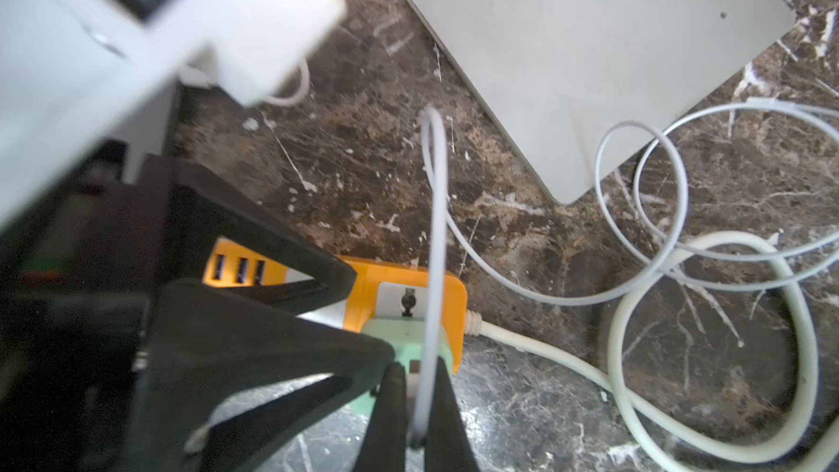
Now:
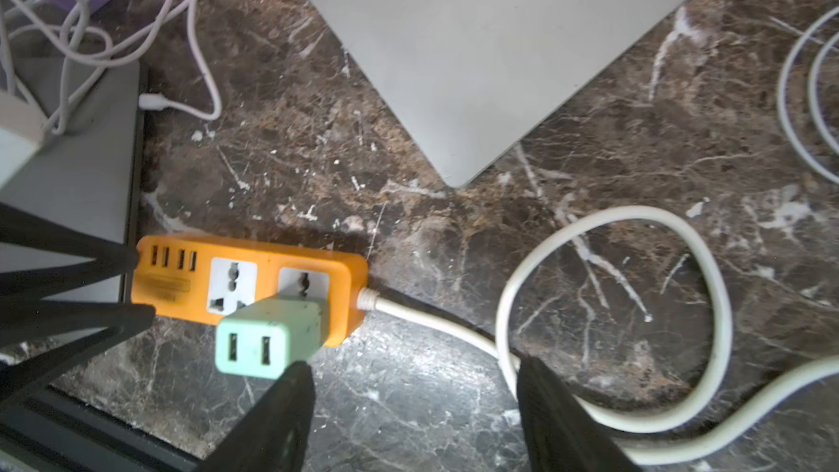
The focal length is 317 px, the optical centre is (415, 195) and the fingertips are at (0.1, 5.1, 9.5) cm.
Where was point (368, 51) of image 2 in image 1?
[471, 58]
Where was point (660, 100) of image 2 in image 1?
[737, 138]
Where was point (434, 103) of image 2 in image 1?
[544, 118]
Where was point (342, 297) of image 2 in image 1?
[457, 319]
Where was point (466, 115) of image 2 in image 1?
[574, 133]
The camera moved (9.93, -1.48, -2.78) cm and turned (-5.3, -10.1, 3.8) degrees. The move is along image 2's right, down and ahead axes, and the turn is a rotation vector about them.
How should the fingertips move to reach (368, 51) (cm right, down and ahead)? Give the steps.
Match in image 1: (471, 58)
Lens distortion: small
With the camera's turn undone = (471, 58) rotated by (5.3, 10.1, -3.8) degrees = (524, 8)
Shift in x = 524 - 368 = 156 px
Pixels from centre = 524 - 415 = 109 px
Depth = (focal length * move right - pixels from centre * move ahead) / shift = (317 * 9.93 - 109 * (-2.78)) / 156 = (3147.81 - (-303.02)) / 156 = 3450.83 / 156 = 22.1 cm
Right of the camera: about -3.3 cm
Down from the camera: about -9.3 cm
From the fingertips = (right, down, depth) - fingertips = (-3.3, -9.3, 22.1) - (0.1, 5.1, 9.5) = (-3.4, -14.4, 12.6) cm
If I closed now, would that point be between the fingertips? no
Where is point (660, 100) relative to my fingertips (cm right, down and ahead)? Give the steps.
Match in image 1: (737, 138)
Lens distortion: small
With the camera's turn undone = (737, 138) rotated by (5.3, 10.1, -3.8) degrees = (883, 60)
Shift in x = 883 - 660 = 223 px
Pixels from centre = 883 - 415 = 468 px
Depth = (focal length * move right - pixels from centre * move ahead) / shift = (317 * 9.93 - 468 * (-2.78)) / 223 = (3147.81 - (-1301.04)) / 223 = 4448.85 / 223 = 20.0 cm
Right of the camera: about 15.5 cm
Down from the camera: about -5.6 cm
From the fingertips = (right, down, depth) - fingertips = (15.5, -5.6, 20.0) - (0.1, 5.1, 9.5) = (15.4, -10.7, 10.5) cm
If I closed now, would that point be between the fingertips? no
